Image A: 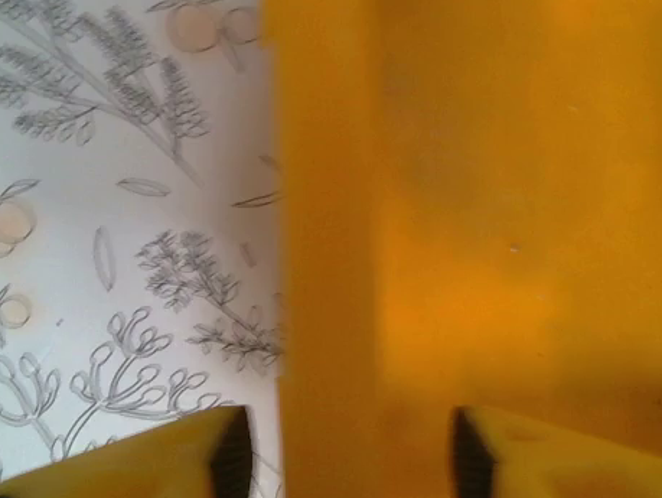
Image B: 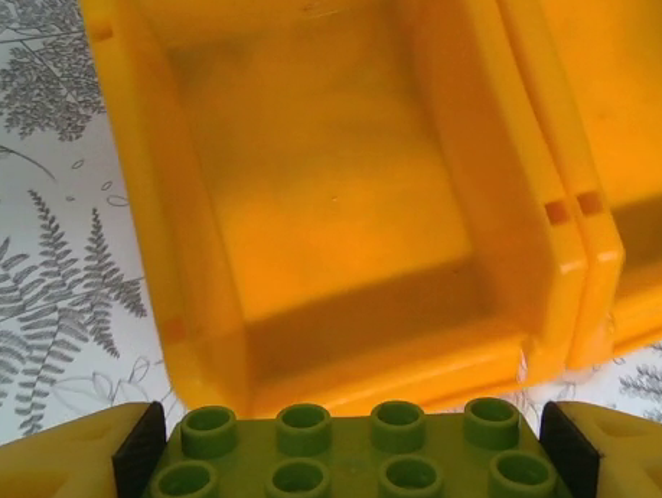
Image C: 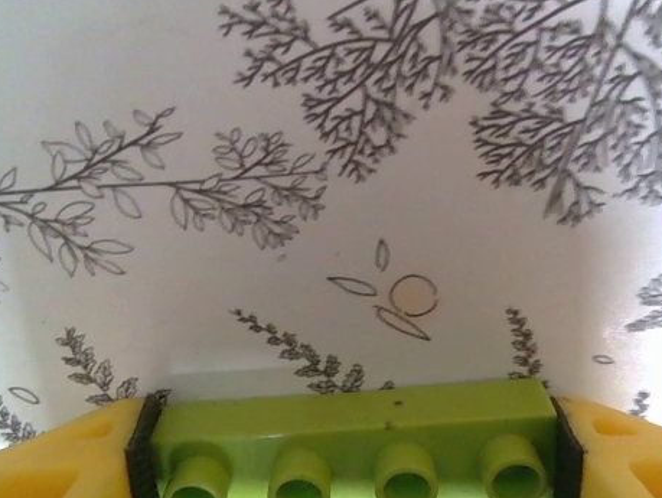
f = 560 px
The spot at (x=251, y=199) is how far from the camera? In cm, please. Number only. 8
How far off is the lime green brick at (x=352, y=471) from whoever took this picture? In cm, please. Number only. 9
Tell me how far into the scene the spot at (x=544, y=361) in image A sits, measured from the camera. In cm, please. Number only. 14
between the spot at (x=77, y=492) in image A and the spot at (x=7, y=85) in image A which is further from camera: spot at (x=7, y=85) in image A
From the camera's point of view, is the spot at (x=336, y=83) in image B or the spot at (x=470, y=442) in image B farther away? spot at (x=336, y=83) in image B
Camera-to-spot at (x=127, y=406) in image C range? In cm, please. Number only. 9
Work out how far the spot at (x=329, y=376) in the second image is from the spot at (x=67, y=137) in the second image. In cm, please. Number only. 15
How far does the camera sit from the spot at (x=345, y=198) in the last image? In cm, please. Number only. 8
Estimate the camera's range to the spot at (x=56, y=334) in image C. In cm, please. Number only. 9
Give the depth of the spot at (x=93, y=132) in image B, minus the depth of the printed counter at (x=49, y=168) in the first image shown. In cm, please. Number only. 11
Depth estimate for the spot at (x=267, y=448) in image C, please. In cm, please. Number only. 9
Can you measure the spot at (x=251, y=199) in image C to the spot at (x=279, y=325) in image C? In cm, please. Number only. 2
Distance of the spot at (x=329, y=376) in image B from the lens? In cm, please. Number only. 21
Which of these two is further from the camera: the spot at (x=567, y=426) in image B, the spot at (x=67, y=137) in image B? spot at (x=67, y=137) in image B
